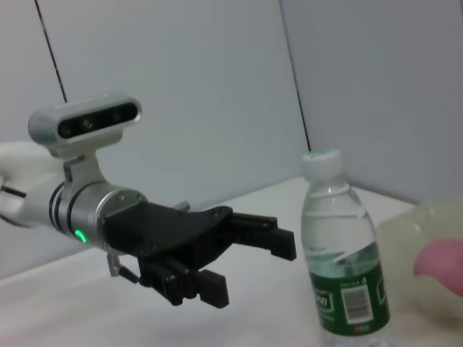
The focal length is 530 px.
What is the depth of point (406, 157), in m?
0.72
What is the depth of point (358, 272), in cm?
41.4
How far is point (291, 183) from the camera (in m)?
0.95
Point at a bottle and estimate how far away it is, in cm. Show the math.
Position in the image: (340, 252)
Edges: (306, 258), (375, 244)
Span in the image = sqrt((375 - 306)**2 + (258 - 244)**2) = 70 px
Actual span ~ 5.5 cm
Distance = focal length * actual span / span in the image = 530 * 5.5 / 70 = 41.6 cm
